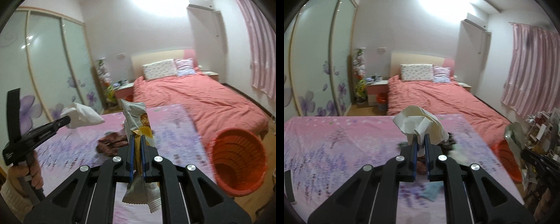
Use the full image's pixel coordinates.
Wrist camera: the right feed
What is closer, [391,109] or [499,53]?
[391,109]

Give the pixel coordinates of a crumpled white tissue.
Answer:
[420, 123]

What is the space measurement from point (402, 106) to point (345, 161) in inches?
35.63

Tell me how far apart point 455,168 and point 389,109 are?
1173 millimetres

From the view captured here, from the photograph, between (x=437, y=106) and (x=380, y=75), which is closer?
(x=437, y=106)

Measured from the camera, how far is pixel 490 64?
7.606 feet

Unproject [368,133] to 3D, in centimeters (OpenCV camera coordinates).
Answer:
(-20.4, 8.1, 36.5)

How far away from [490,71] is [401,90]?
2552 mm

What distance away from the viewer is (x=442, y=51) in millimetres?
2081

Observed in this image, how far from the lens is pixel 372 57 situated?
175.2 centimetres

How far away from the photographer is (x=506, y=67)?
1848 millimetres

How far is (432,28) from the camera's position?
1.743 m

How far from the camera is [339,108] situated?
127.9 cm

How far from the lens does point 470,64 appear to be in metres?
2.442

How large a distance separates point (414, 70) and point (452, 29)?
1.462 metres

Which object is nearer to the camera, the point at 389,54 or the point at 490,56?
the point at 389,54

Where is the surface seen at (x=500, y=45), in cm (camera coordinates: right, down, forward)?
(211.5, -179.9, 181.0)

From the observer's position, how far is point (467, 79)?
2663 millimetres
